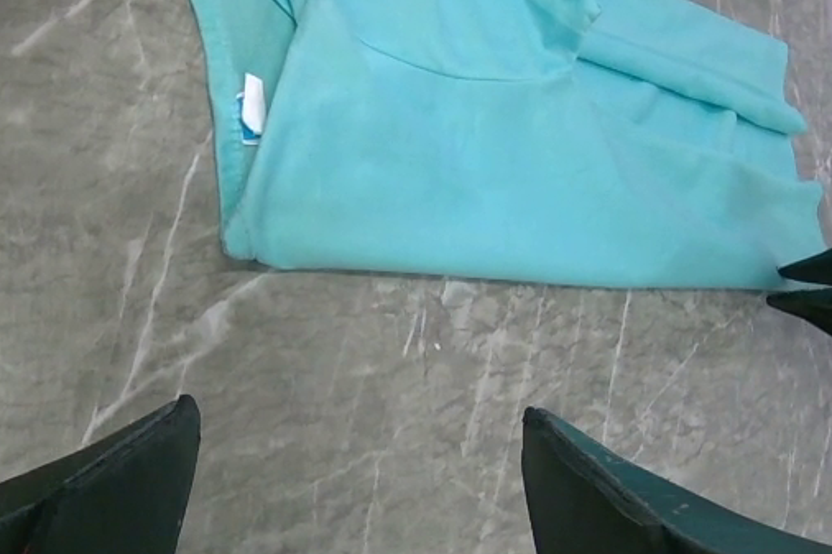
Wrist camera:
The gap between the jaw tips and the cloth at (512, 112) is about 298 mm.
